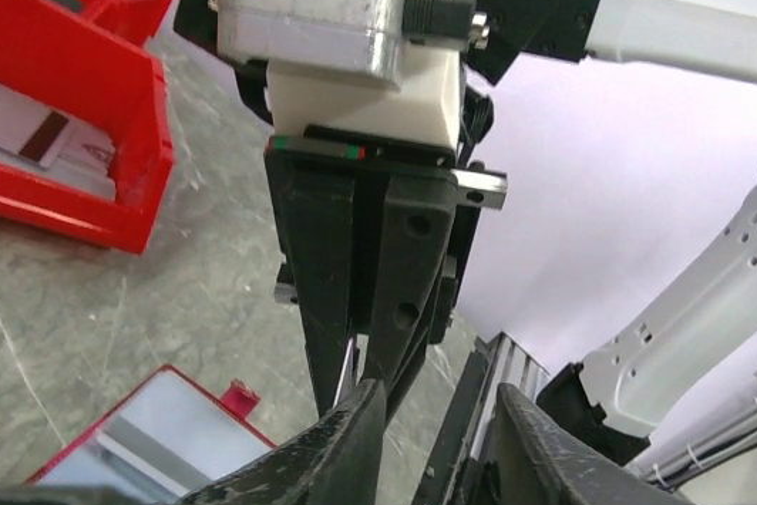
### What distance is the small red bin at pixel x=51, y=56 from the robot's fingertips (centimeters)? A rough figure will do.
44 cm.

